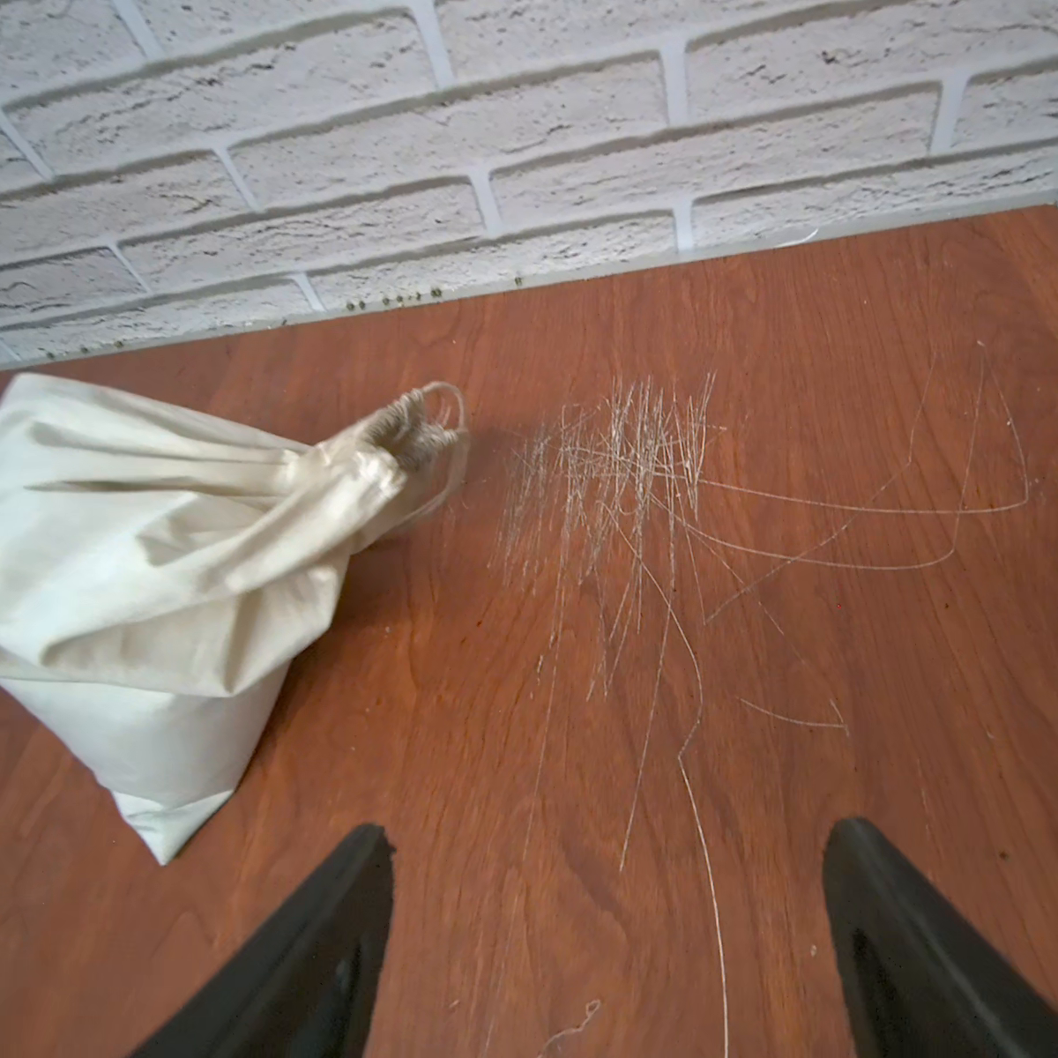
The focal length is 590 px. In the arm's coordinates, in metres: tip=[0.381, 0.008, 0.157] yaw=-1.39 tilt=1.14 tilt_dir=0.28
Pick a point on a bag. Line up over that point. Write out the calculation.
Bag: pixel (111, 563)
Where the gripper would land: (696, 948)
Gap right in the picture ~ -0.163 m
Gap up in the picture ~ 0.082 m
Picture right, in the arm's axes = (cos(yaw), sin(yaw)) = (cos(-1.39), sin(-1.39)) = (0.180, -0.984)
Picture up, in the arm's axes = (-sin(yaw), cos(yaw)) = (0.984, 0.180)
Move = gap right * picture right + gap up * picture up = -0.163 * (0.180, -0.984) + 0.082 * (0.984, 0.180) = (0.051, 0.175) m
Target = tip + move = (0.381, 0.008) + (0.051, 0.175) = (0.432, 0.183) m
Length of the move = sqrt(0.051**2 + 0.175**2) = 0.182 m
Already lined up (within 0.02 m)? 0.182 >= 0.02, so no
